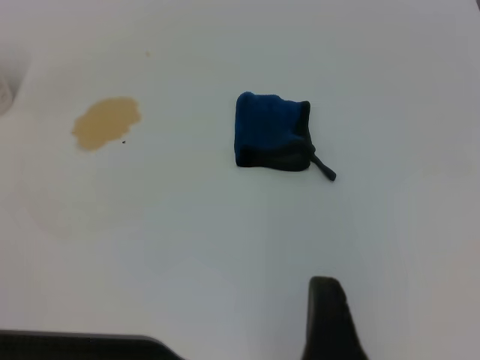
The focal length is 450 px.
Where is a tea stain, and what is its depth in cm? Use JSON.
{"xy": [107, 122], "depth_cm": 61.6}
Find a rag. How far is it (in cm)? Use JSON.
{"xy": [270, 128], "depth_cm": 58.3}
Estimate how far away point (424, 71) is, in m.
0.65
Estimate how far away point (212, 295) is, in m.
0.48
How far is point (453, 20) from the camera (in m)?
0.71
